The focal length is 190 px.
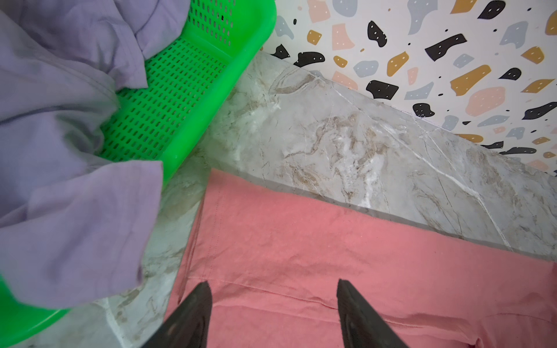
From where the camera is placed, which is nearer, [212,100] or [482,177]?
[212,100]

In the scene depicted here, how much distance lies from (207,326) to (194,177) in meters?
0.182

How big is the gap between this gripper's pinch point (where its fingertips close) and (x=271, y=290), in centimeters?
14.7

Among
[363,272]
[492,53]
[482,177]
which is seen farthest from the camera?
[482,177]

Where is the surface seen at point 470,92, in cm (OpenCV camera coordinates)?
(34.3, -14.5, 34.4)

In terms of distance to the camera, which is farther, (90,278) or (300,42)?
(300,42)

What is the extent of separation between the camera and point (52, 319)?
10.9cm

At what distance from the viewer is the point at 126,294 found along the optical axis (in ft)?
0.635

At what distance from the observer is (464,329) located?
267mm

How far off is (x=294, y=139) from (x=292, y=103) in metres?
0.061

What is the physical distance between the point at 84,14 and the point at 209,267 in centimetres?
30.2

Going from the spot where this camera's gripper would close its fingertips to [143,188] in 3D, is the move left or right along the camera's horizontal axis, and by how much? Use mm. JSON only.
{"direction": "left", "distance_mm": 81}

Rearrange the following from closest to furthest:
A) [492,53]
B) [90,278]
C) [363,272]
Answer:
[90,278]
[363,272]
[492,53]

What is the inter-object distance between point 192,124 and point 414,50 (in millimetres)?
347

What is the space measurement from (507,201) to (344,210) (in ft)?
1.182

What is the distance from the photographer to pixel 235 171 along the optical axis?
26.0 centimetres

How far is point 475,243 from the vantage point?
316 millimetres

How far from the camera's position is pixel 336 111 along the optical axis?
0.333m

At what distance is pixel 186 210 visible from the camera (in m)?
0.229

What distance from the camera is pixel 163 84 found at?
259 millimetres

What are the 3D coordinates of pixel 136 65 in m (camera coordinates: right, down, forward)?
(-0.174, -0.135, 0.245)

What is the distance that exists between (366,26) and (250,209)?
0.963 ft

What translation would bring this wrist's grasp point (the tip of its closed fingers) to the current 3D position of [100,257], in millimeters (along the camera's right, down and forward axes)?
(-92, -13, 9)

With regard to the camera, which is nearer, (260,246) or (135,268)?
(135,268)

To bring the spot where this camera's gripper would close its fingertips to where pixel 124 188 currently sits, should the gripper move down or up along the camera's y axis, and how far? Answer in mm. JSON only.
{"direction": "up", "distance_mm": 46}

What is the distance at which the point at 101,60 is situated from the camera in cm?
22.8

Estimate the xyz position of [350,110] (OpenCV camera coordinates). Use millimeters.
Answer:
(132, -114, 342)
